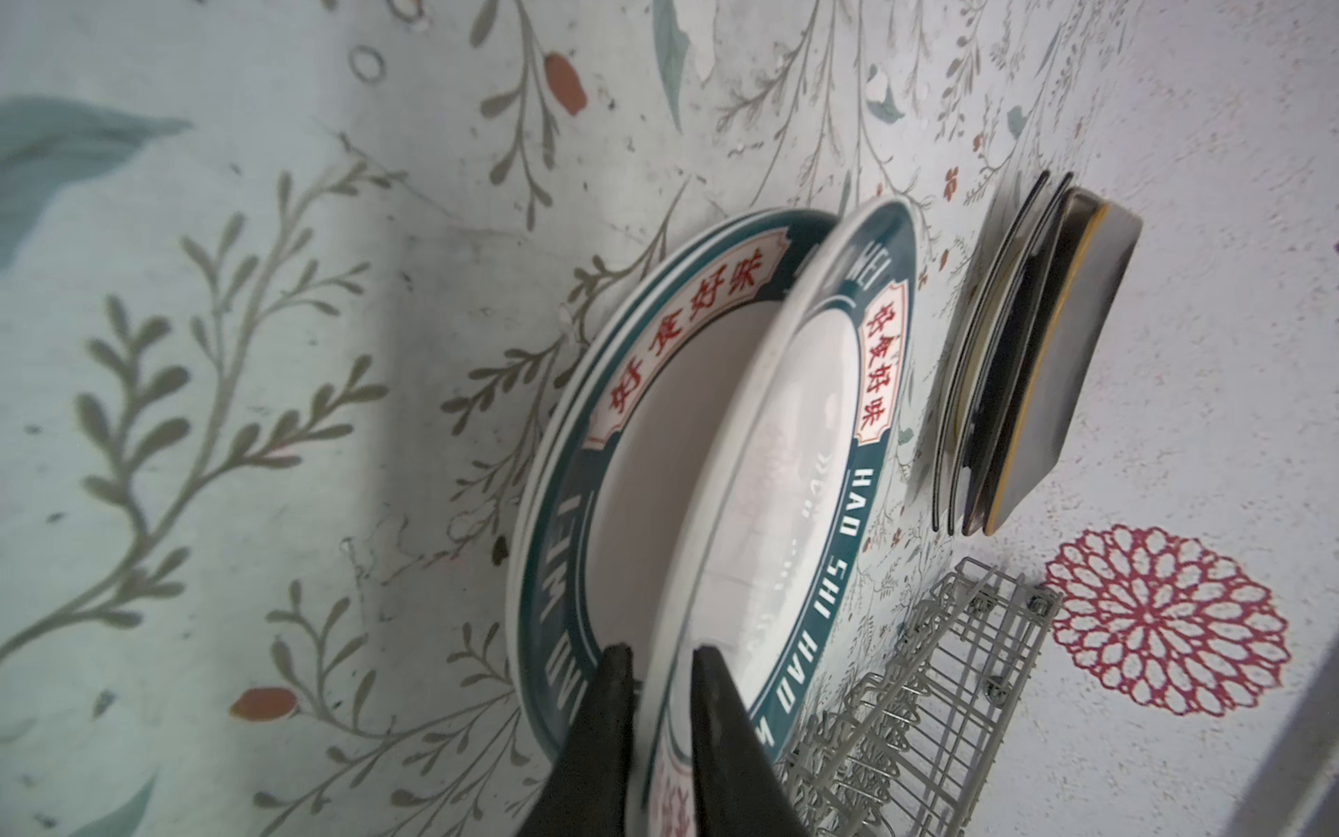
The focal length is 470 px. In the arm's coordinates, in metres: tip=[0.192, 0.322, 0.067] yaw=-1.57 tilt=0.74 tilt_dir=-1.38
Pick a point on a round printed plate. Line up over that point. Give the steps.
Round printed plate: pixel (616, 480)
Where the gripper would land: (571, 587)
Gap right in the picture ≈ 0.018 m
Gap up in the picture ≈ 0.020 m
Picture right, in the arm's axes = (cos(yaw), sin(yaw)) = (cos(-1.57), sin(-1.57)) = (0.001, -1.000)
Picture up, in the arm's axes = (-sin(yaw), cos(yaw)) = (1.000, 0.001)
Move = gap right · picture right + gap up · picture up = 0.018 · (0.001, -1.000) + 0.020 · (1.000, 0.001) = (0.020, -0.018) m
Goal = tip + move = (0.192, 0.322) + (0.020, -0.018) = (0.212, 0.304) m
Length of the move = √(0.020² + (-0.018)²) = 0.027 m
Lined up before moving (within 0.02 m)? 0.027 ≥ 0.02, so no
